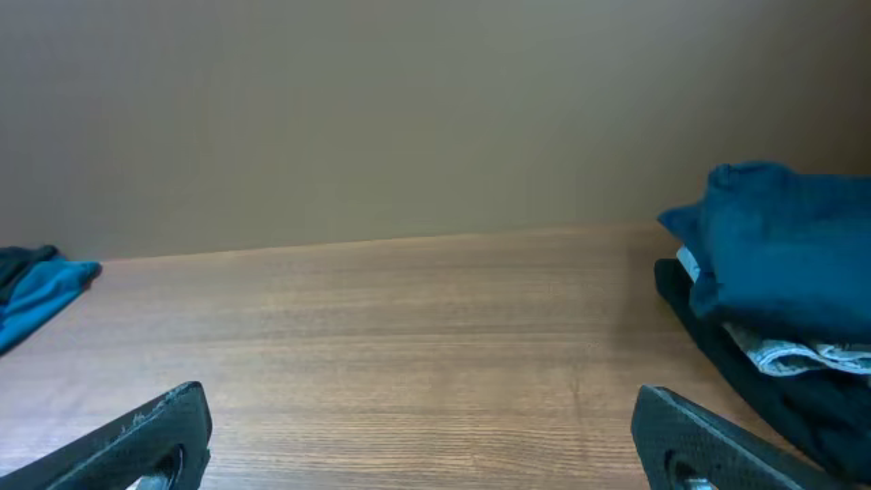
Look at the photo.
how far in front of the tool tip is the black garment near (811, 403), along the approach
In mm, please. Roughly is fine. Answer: 133 mm.
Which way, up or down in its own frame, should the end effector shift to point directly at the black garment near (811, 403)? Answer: Down.
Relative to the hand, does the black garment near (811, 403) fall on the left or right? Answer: Right.
